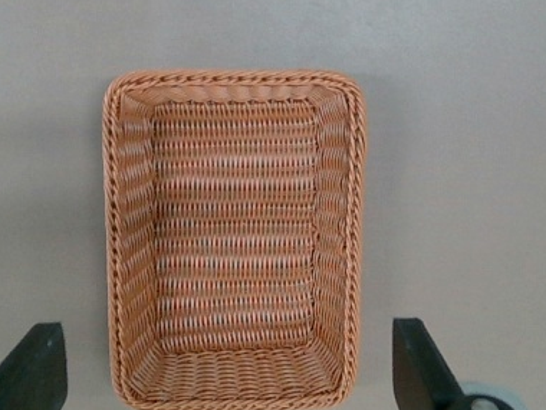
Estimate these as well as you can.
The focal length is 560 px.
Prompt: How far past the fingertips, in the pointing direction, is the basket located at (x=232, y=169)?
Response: Roughly 413mm.

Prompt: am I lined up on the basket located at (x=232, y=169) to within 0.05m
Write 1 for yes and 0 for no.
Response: 1

